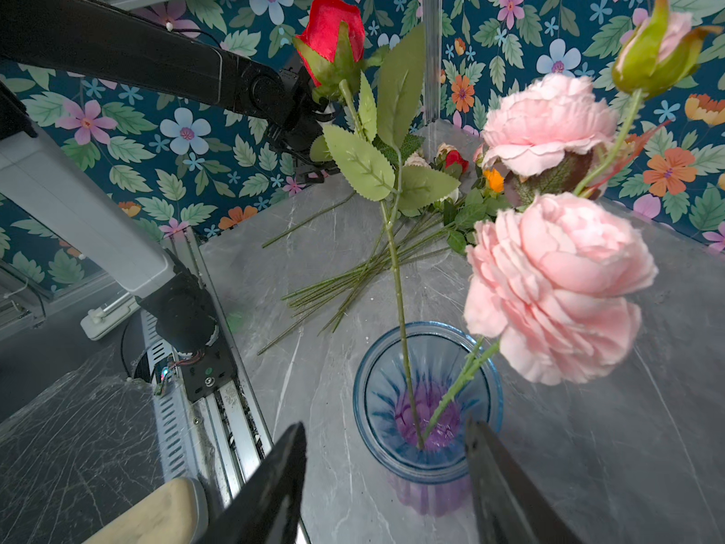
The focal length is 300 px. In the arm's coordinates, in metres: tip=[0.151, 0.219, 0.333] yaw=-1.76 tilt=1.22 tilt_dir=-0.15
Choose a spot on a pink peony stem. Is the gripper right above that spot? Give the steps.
Pink peony stem: pixel (555, 282)
Where the gripper would land: (422, 529)
Gap right in the image ≈ 0.066 m
Gap up in the image ≈ 0.043 m
Image right, in the arm's axes = (cos(yaw), sin(yaw)) = (cos(-1.76), sin(-1.76)) = (-0.188, -0.982)
Image up, in the arm's axes = (-sin(yaw), cos(yaw)) = (0.982, -0.188)
Move = gap right × image right + gap up × image up = 0.066 × (-0.188, -0.982) + 0.043 × (0.982, -0.188) = (0.030, -0.073) m
Goal = tip + move = (0.151, 0.219) + (0.030, -0.073) = (0.181, 0.146) m
Length of the move = √(0.030² + (-0.073)²) = 0.079 m
Lined up (within 0.02 m)? 0.079 ≥ 0.02, so no
